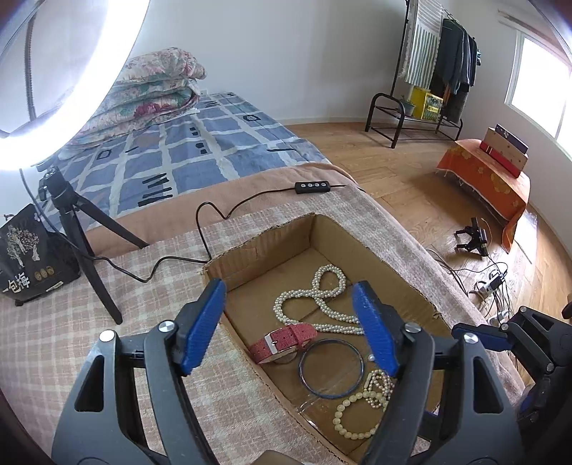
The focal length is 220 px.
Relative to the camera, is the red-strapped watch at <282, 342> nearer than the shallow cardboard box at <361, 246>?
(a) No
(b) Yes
b
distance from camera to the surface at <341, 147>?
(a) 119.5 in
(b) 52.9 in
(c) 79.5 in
b
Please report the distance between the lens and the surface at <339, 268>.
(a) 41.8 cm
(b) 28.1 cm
b
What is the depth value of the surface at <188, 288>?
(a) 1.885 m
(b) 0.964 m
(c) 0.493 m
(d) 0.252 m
d
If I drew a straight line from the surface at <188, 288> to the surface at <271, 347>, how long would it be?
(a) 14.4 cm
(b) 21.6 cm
a
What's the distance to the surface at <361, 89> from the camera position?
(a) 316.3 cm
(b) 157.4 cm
b
